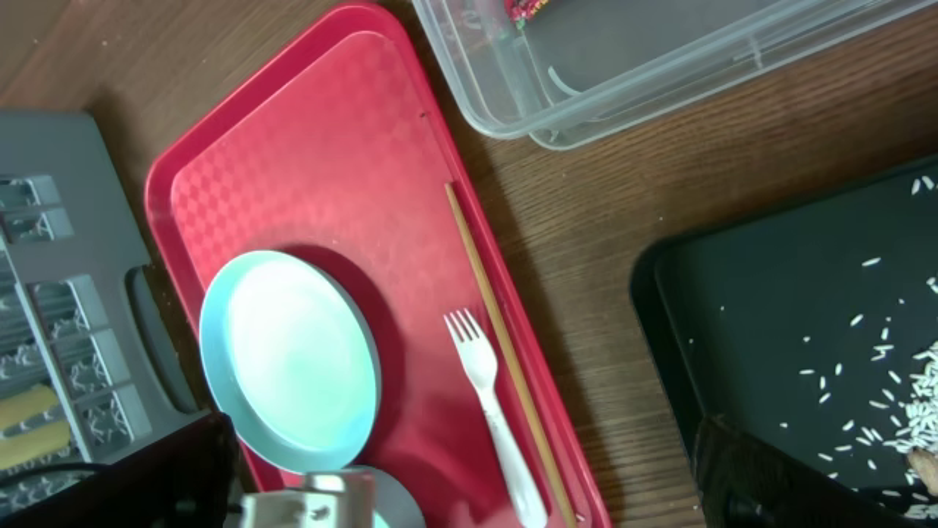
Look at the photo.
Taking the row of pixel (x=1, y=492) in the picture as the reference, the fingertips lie above it.
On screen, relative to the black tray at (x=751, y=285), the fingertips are lower.
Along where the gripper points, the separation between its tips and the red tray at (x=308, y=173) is 27.9 cm.
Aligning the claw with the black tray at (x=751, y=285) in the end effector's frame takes 14.8 cm right and 4.2 cm down.
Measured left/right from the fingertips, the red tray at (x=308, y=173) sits 11.9 cm left.
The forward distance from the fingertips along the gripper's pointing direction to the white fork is 18.9 cm.
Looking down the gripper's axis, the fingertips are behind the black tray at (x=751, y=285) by 14.8 cm.
